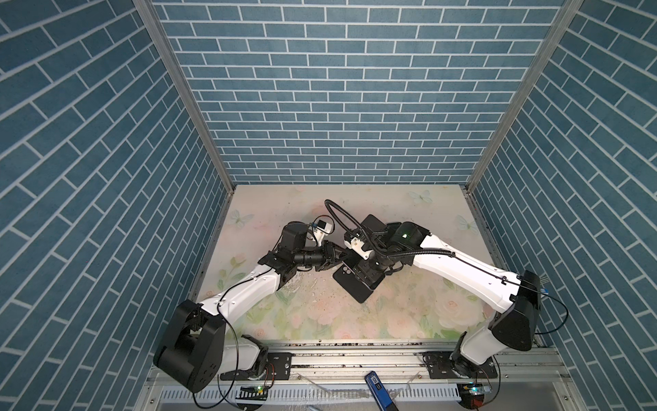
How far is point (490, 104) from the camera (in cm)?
95.4
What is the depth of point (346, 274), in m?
0.947
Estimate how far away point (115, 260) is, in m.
0.628
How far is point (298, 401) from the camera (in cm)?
70.0
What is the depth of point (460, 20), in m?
0.747
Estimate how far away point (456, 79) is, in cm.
88.1
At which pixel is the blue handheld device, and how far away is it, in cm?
(383, 400), 69.3 cm
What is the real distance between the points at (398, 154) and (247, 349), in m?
0.920
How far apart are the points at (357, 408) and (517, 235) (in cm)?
81.0
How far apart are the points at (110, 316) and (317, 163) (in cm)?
85.6
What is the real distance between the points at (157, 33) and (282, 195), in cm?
70.4
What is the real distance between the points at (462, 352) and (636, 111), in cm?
68.6
